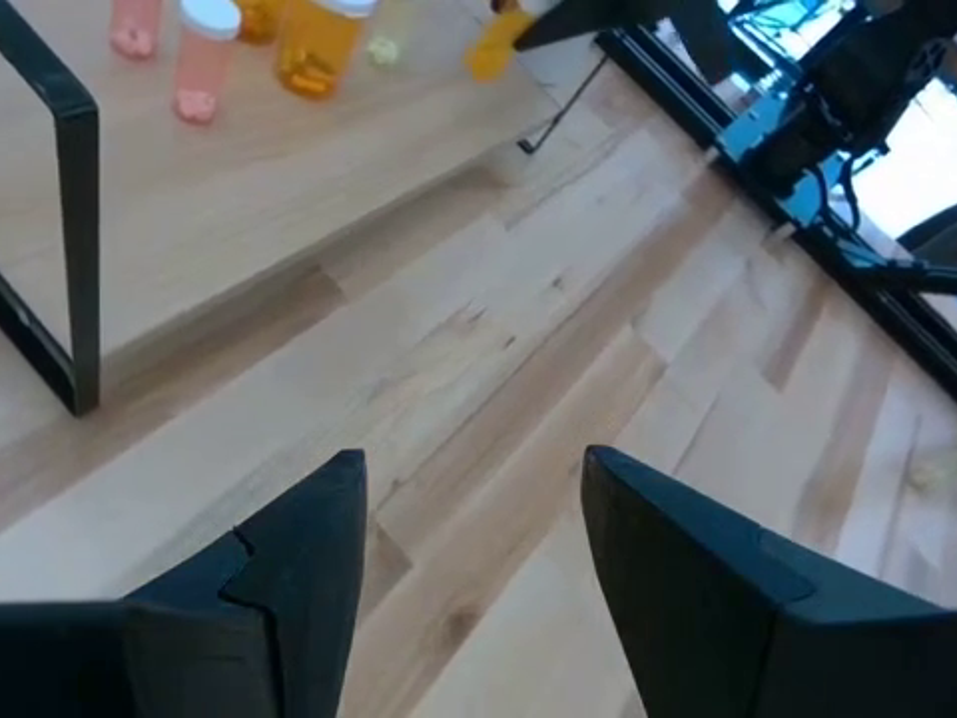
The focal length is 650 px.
Please state the horizontal and vertical adjustment that aligns the gripper's axis with the small pale bottle at pixel x=198, y=38. Reply in plain English. Approximately 11 cm left and 10 cm up.
how far do I still have to push forward to be even with the small pale bottle at pixel x=198, y=38
Reply in plain English. About 24 cm, forward only.
